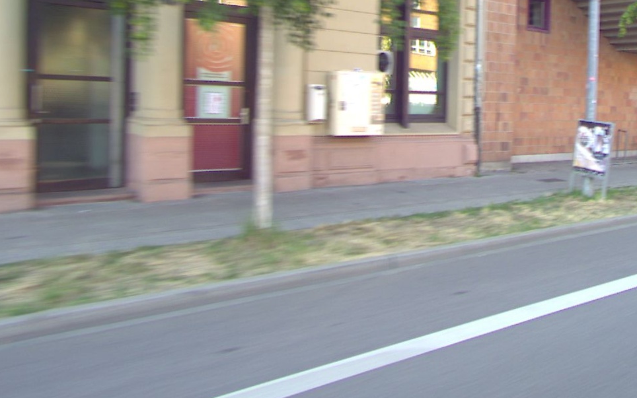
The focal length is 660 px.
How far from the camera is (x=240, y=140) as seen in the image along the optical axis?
1060cm

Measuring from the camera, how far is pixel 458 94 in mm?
12262

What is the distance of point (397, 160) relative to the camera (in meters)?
11.6

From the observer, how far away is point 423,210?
871 cm

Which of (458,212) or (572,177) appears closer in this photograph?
(458,212)

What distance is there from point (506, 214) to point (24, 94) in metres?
6.43

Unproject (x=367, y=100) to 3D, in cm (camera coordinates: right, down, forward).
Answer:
(81, -155, 1075)

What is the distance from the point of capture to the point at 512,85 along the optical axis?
14.4m

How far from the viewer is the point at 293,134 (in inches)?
400

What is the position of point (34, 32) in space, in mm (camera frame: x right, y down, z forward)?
(-3593, -2086, 8890)

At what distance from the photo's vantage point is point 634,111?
17.3 meters

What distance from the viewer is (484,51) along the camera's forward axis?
12455 millimetres

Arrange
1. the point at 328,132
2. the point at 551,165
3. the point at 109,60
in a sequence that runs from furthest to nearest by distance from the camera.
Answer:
the point at 551,165, the point at 328,132, the point at 109,60

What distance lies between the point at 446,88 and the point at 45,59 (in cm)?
690

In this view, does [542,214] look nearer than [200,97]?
Yes

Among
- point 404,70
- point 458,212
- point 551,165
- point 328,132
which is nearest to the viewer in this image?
point 458,212

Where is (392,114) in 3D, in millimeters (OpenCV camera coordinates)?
(1350, -1466, 11844)

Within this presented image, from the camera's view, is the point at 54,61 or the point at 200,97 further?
the point at 200,97

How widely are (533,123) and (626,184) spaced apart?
4.10 meters

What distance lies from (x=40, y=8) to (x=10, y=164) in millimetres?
2059

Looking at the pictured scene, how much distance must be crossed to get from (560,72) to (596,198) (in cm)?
645

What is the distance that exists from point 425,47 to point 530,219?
5.66m

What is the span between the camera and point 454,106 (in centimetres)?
1239
